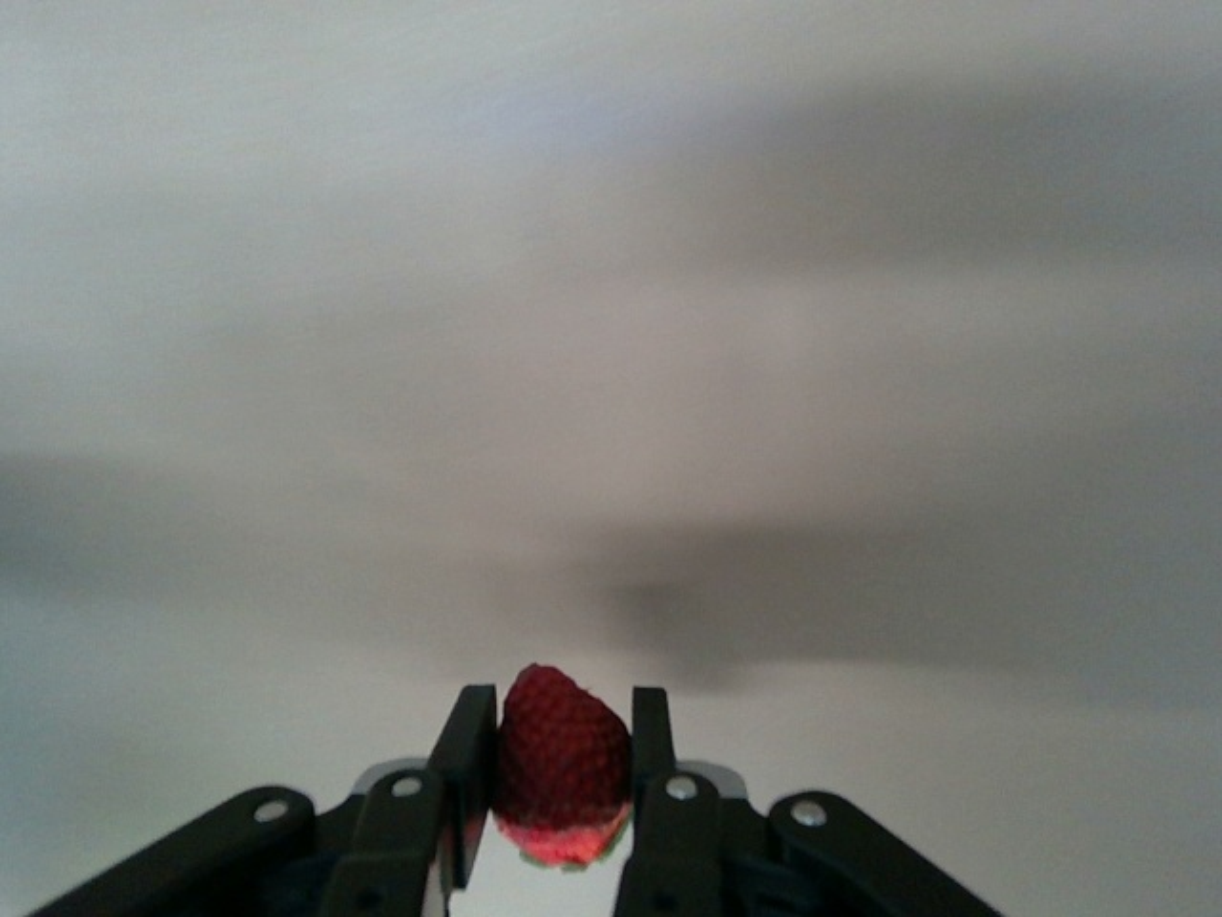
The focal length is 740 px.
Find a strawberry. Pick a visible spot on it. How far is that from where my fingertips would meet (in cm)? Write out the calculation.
Where the fingertips would meet: pixel (567, 730), depth ≈ 16.4 cm
Strawberry: pixel (562, 807), depth ≈ 13.5 cm
Ahead = object depth − fingertip depth = 13.5 − 16.4 = -2.9 cm
Right of the fingertips ≈ 0.1 cm
Down from the fingertips ≈ 0.4 cm
Distance = √(ahead² + right² + down²) = √((-2.9)² + 0.1² + 0.4²) = 2.9 cm
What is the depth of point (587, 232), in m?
0.15
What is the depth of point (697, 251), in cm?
15.2
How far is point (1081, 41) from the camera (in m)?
0.12
